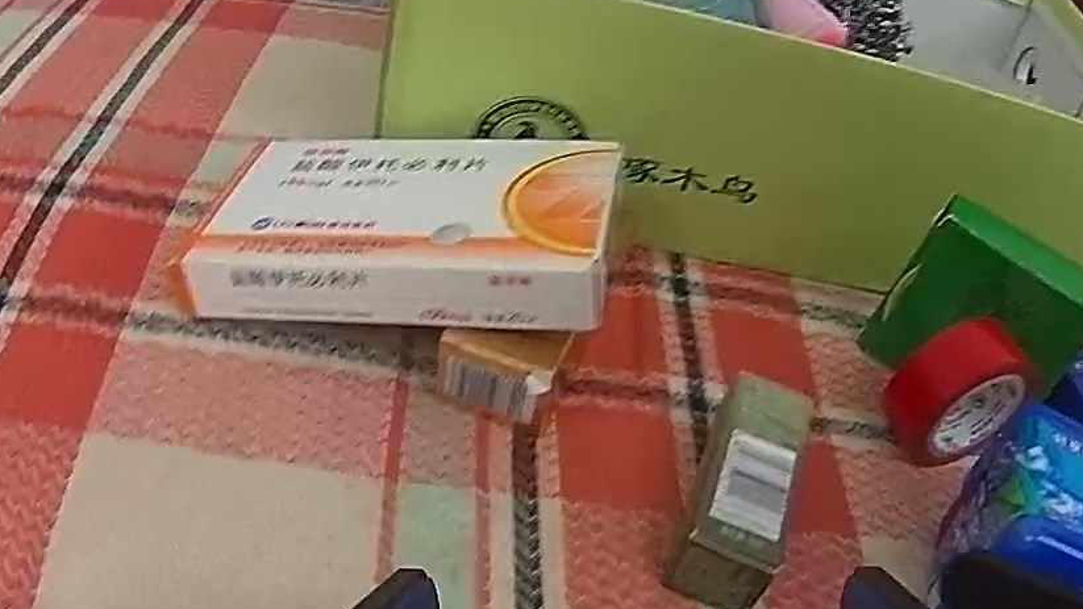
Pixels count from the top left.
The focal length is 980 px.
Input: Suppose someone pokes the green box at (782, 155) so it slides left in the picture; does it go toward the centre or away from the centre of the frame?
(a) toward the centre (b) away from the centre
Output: a
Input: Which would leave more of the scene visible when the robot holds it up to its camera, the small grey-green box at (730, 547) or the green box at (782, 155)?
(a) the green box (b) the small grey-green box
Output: b
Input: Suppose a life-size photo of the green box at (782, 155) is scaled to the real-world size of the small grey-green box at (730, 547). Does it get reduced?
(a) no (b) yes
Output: b
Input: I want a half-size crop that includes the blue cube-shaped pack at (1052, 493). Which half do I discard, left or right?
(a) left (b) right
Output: a
